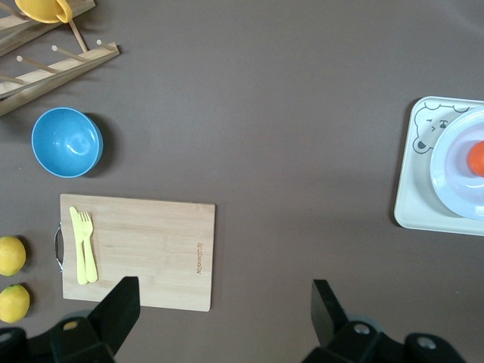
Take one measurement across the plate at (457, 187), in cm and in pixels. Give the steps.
Physical size ≈ 19.2 cm
Edges: (457, 118), (457, 213)
Size in pixels = 213 − 118 = 95 px
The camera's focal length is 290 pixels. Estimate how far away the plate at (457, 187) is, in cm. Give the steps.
Distance = focal length × physical size ÷ size in pixels = 290 × 19.2 ÷ 95 = 58.6 cm
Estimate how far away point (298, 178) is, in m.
0.606
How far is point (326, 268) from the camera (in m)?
0.628
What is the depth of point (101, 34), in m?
0.582
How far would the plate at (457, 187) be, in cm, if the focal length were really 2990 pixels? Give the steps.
Distance = focal length × physical size ÷ size in pixels = 2990 × 19.2 ÷ 95 = 604.3 cm
